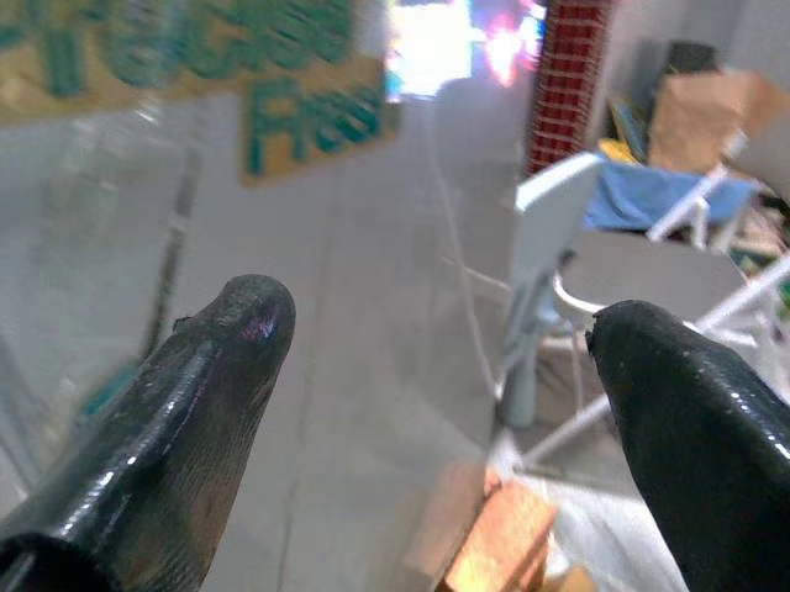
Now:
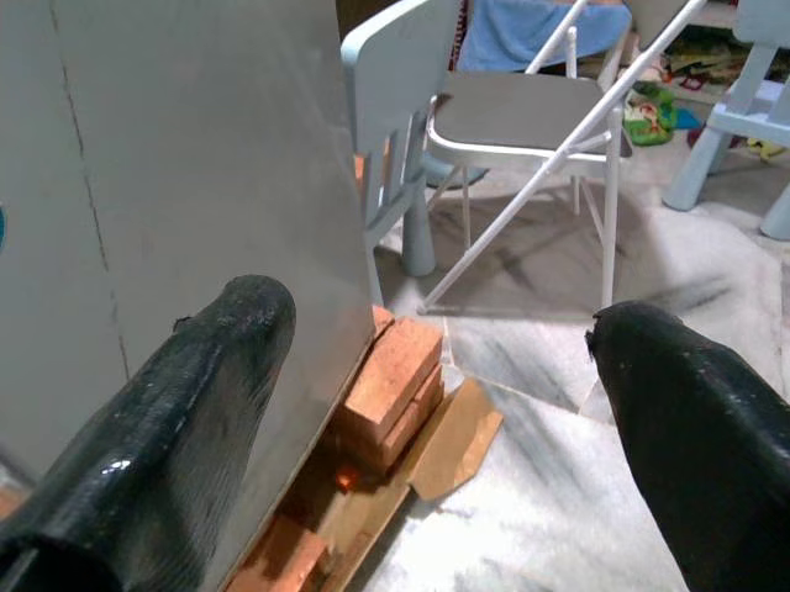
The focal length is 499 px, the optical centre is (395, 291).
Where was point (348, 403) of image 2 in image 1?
[449, 581]
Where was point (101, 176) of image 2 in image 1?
[323, 346]
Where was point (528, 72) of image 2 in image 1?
[655, 238]
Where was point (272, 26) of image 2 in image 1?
[474, 198]
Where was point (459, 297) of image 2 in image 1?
[562, 460]
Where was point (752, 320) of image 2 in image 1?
out of view
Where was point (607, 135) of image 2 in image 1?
[760, 319]
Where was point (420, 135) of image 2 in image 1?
[541, 288]
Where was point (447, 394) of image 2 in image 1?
[547, 579]
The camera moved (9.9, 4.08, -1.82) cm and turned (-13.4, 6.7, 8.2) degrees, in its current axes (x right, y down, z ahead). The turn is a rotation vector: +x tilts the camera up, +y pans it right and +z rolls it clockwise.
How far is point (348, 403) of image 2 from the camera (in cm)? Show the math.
Match in image 1: (449, 581)
Lens distortion: small
Without the rotation = (449, 581) rotated by (13.4, -6.7, -8.2) degrees = (417, 434)
Disparity in x = 417 − 348 = 69 px
Pixels from centre = 417 − 395 = 22 px
Depth = (focal length × move right − pixels from centre × move ahead) / disparity = (499 × 9.9 − 22 × (-1.82)) / 69 = (4940.1 − (-40.04)) / 69 = 4980.14 / 69 = 72.2 cm
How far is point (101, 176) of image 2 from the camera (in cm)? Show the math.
Match in image 1: (323, 346)
Lens distortion: small
Without the rotation = (323, 346) rotated by (13.4, -6.7, -8.2) degrees = (263, 243)
Disparity in x = 263 − 101 = 162 px
Pixels from centre = 263 − 395 = -132 px
Depth = (focal length × move right − pixels from centre × move ahead) / disparity = (499 × 9.9 − (-132) × (-1.82)) / 162 = (4940.1 − 240.24) / 162 = 4699.86 / 162 = 29.0 cm
